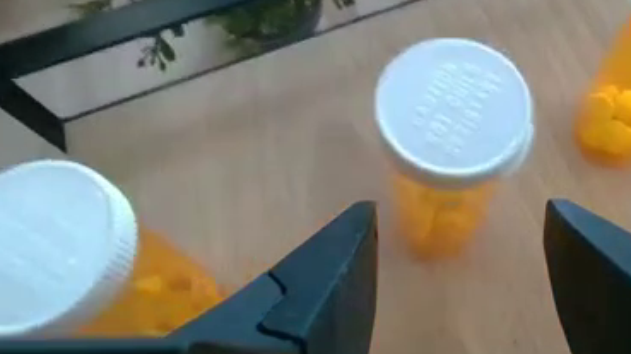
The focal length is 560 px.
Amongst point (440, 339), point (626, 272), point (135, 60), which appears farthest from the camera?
point (135, 60)

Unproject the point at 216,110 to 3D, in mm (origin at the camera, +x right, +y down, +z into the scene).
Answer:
(-28, -20, 166)

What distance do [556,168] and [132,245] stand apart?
0.11 meters

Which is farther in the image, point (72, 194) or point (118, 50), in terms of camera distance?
point (118, 50)

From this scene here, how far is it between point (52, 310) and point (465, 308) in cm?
8.8

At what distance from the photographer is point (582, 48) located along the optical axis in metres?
0.15

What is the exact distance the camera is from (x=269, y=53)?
0.564 ft

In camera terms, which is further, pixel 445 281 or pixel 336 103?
pixel 336 103

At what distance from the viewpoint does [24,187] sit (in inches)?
3.69

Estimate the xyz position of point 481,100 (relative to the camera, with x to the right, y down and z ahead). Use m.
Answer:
(0.028, -0.013, 0.088)

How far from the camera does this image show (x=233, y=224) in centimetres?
15.2

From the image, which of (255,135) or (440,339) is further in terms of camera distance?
(255,135)

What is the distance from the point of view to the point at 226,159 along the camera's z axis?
0.524 ft

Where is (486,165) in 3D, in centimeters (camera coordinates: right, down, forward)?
(2.7, -0.2, 8.4)

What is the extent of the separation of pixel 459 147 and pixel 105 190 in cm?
5.5

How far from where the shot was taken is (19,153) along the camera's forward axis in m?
0.35

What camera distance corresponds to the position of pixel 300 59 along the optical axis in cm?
16.9

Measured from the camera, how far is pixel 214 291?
135 millimetres

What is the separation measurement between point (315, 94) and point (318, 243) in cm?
8.5

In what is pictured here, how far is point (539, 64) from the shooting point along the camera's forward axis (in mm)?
156

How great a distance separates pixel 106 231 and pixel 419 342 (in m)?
0.08

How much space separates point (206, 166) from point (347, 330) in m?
0.09

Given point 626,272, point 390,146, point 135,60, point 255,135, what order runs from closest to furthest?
1. point 626,272
2. point 390,146
3. point 255,135
4. point 135,60
